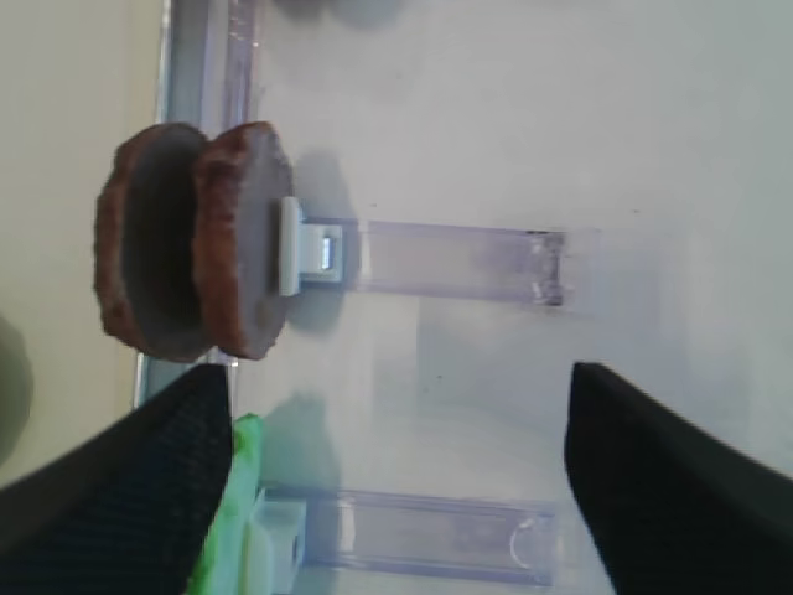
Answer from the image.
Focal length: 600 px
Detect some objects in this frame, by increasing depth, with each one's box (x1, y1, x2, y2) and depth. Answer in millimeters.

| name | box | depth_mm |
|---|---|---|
| brown toy patty | [193, 123, 292, 359] | 194 |
| brown toy patty | [94, 124, 211, 362] | 203 |
| white plastic clip | [279, 197, 343, 296] | 245 |
| white plastic clip | [243, 490, 307, 595] | 246 |
| clear plastic strip | [268, 487, 558, 588] | 277 |
| clear plastic strip | [309, 219, 566, 306] | 280 |

